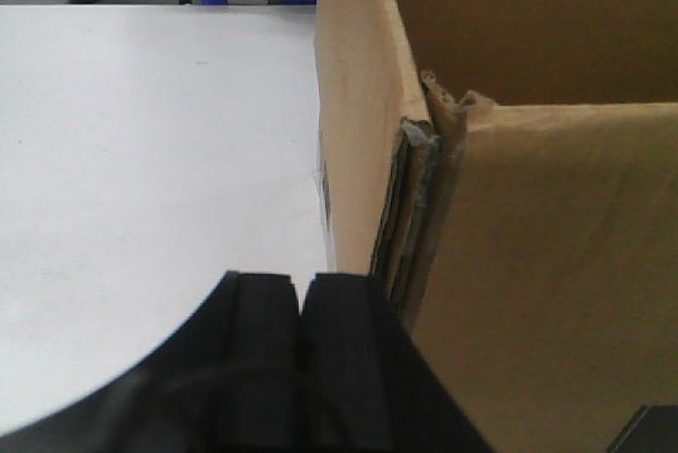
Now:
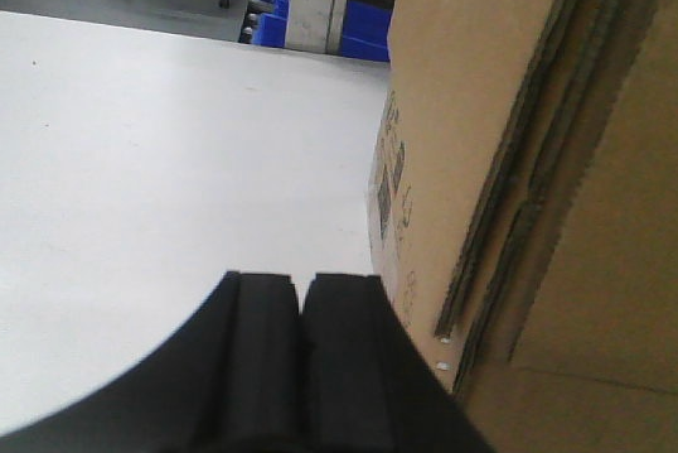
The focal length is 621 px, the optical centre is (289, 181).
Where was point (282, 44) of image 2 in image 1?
[225, 0]
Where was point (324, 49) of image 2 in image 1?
[266, 0]
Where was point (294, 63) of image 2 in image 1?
[238, 23]
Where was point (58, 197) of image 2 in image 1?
[47, 219]
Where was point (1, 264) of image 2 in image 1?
[14, 296]
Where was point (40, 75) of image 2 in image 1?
[0, 80]
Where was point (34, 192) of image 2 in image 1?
[25, 217]
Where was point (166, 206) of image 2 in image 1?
[143, 211]
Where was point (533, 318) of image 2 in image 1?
hidden
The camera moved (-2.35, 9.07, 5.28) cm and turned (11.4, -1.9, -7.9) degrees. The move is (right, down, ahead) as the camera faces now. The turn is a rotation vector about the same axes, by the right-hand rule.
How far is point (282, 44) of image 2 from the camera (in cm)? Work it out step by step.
Match in image 1: (225, 0)
Lens distortion: small
Corrected for the turn = (225, 0) rotated by (-11.4, 1.9, 7.9) degrees = (264, 123)
Parallax in y = 123 − 44 = 79 px
Pixels from centre = 123 − 181 = -58 px
Depth = (focal length × move down − pixels from centre × move ahead) ÷ parallax = (621 × 9.07 − (-58) × 5.28) ÷ 79 = (5632.47 − (-306.24)) ÷ 79 = 5938.71 ÷ 79 = 75.2 cm
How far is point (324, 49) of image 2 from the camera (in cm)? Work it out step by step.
Match in image 1: (266, 0)
Lens distortion: small
Corrected for the turn = (266, 0) rotated by (-11.4, 1.9, 7.9) degrees = (303, 128)
Parallax in y = 128 − 49 = 79 px
Pixels from centre = 128 − 181 = -53 px
Depth = (focal length × move down − pixels from centre × move ahead) ÷ parallax = (621 × 9.07 − (-53) × 5.28) ÷ 79 = (5632.47 − (-279.84)) ÷ 79 = 5912.31 ÷ 79 = 74.8 cm
